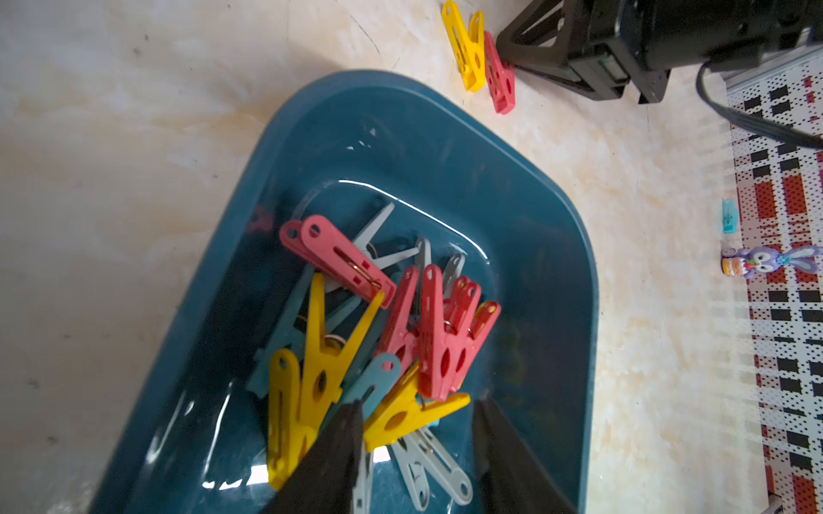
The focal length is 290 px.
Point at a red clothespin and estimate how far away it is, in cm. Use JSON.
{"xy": [313, 238], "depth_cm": 10.5}
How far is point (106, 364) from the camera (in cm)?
10.4
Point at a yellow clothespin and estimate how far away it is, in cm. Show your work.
Position in the image: (467, 43)
Edges: (452, 49), (483, 39)
Apparent size = sqrt((483 - 452)^2 + (49 - 39)^2) = 33 px
True size ≈ 2.3 cm
Distance = focal length * true size / apparent size = 290 * 2.3 / 33 = 20.2 cm
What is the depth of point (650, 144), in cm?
35.5
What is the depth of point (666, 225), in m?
0.353
